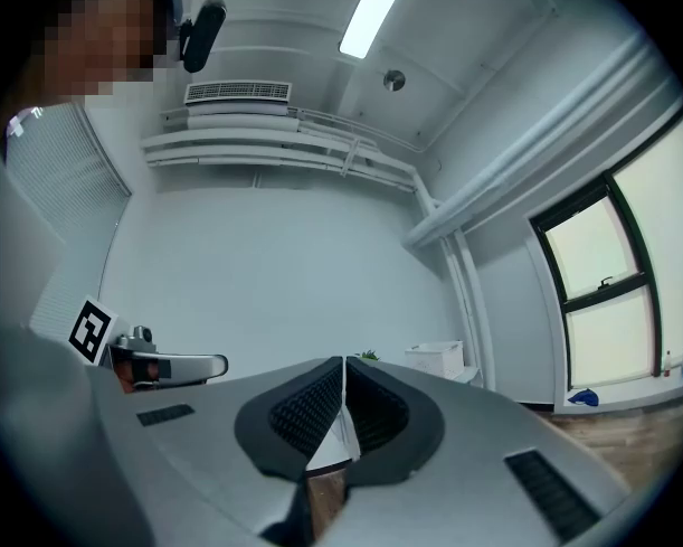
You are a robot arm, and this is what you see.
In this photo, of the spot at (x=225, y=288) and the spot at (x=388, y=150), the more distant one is the spot at (x=388, y=150).
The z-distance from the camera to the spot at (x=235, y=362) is 1.02m.
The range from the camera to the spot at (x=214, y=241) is 1.24m.
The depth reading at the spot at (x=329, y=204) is 1.76m.
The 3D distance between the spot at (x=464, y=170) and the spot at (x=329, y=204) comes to 1.51m.
